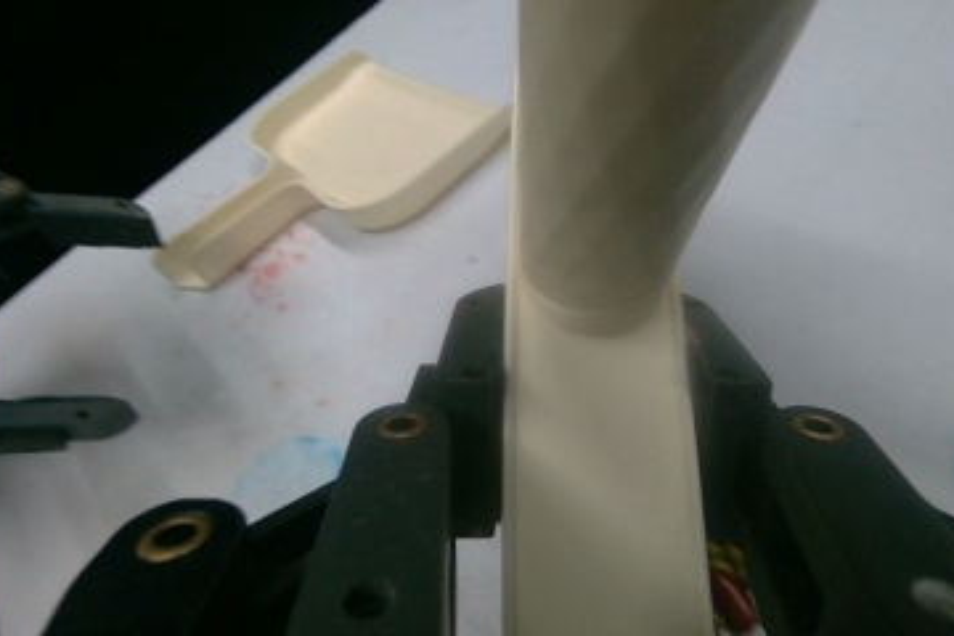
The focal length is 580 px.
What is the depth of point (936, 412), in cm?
15.3
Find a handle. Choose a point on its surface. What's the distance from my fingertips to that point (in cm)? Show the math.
Where the fingertips would meet: pixel (577, 351), depth ≈ 11.2 cm
Handle: pixel (215, 245), depth ≈ 29.2 cm
Ahead = object depth - fingertip depth = 29.2 - 11.2 = 18.0 cm
Right of the fingertips ≈ -17.0 cm
Down from the fingertips ≈ -4.3 cm
Straight-line distance = sqrt(ahead^2 + right^2 + down^2) = sqrt(18.0^2 + (-17.0)^2 + (-4.3)^2) = 25.1 cm
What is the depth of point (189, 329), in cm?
28.5
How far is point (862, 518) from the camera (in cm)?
5.7
